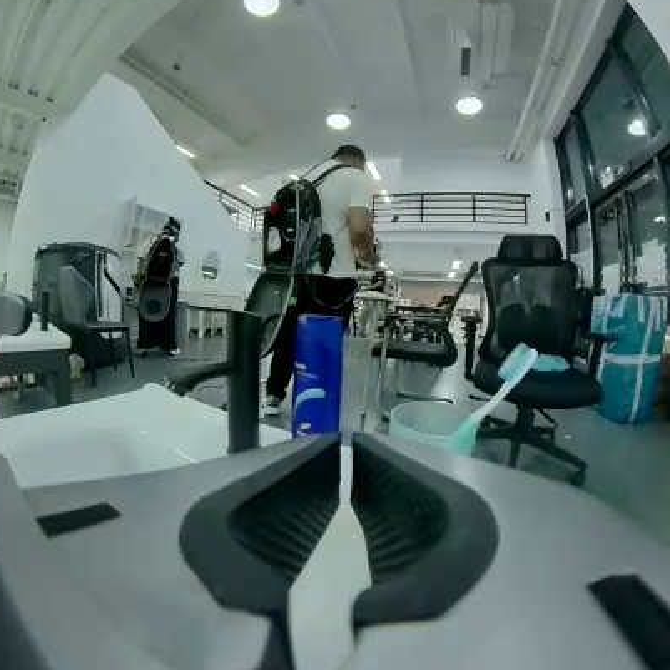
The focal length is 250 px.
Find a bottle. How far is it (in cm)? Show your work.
Pixel: (318, 375)
Edges: (295, 375), (341, 377)
Apparent span = sqrt((341 - 295)^2 + (377 - 375)^2) = 46 px
Physical span: about 4.6 cm
Distance from the camera = focal length * physical span / apparent span = 250 * 4.6 / 46 = 25.0 cm
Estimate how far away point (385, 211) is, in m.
6.110
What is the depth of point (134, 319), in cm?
248.4
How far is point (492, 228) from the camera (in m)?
5.061
